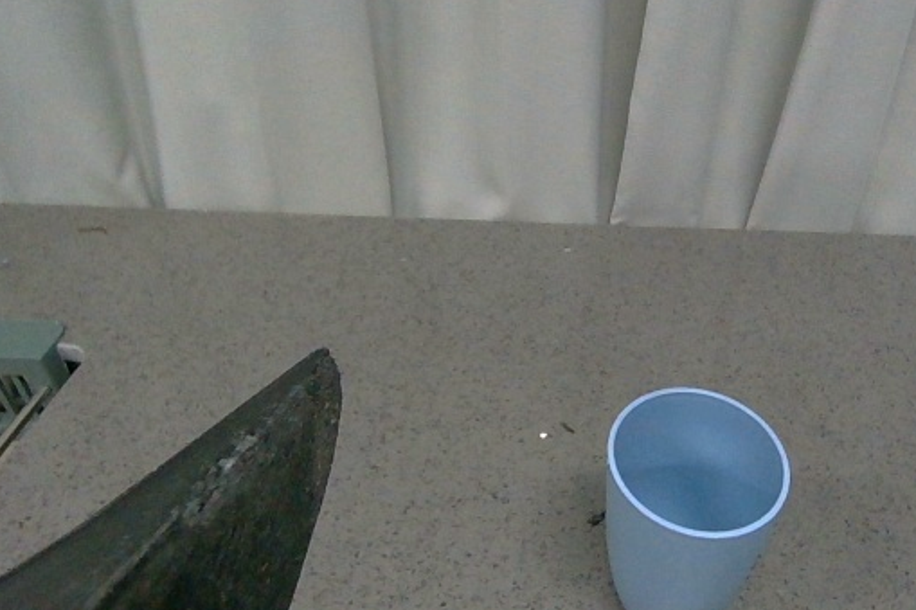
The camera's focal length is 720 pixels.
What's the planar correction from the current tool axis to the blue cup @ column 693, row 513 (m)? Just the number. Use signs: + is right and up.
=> 0.057, -0.243
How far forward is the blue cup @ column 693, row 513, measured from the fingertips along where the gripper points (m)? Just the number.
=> 0.176
